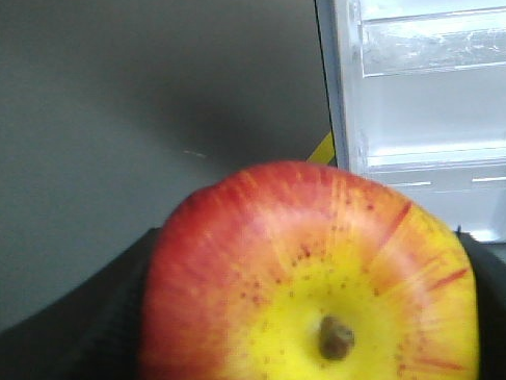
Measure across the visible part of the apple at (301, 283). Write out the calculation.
Actual size ≈ 6.0 cm
Opposite edges: (147, 283), (473, 283)
Apparent size = 473 − 147 = 326 px
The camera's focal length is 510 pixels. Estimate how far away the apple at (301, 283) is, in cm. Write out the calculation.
Distance from the camera = focal length × actual size ÷ apparent size = 510 × 6.0 ÷ 326 = 9.4 cm
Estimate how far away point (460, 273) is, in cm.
9.8
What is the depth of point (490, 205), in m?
0.967
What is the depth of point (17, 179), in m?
1.425
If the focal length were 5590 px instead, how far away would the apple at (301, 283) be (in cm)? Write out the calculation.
Distance from the camera = focal length × actual size ÷ apparent size = 5590 × 6.0 ÷ 326 = 102.9 cm
